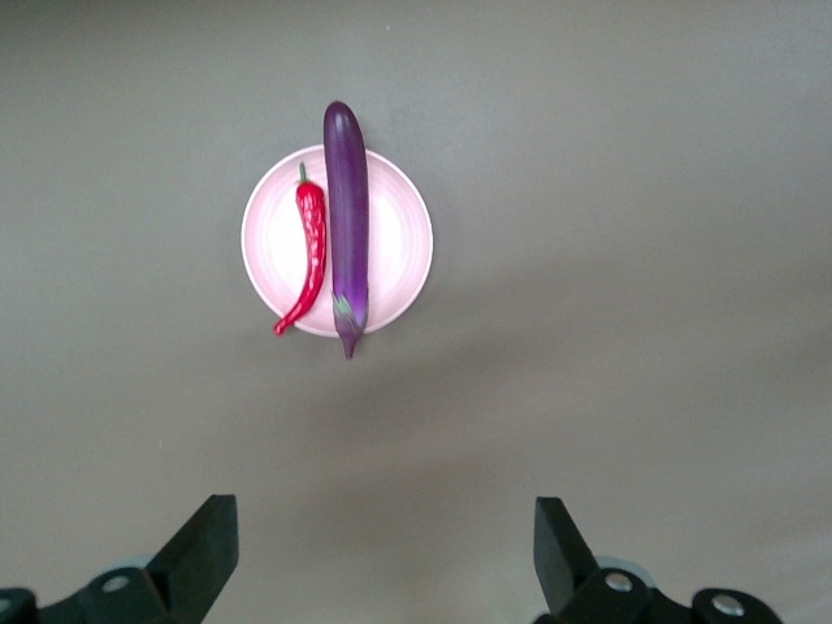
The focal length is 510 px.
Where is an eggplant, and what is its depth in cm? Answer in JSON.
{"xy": [345, 155], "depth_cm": 47.6}
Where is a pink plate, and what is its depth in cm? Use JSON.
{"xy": [399, 221], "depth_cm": 53.7}
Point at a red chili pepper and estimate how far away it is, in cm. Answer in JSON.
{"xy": [310, 202], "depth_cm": 50.9}
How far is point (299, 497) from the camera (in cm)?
60.0
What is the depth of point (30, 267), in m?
0.53
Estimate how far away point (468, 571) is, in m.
0.64
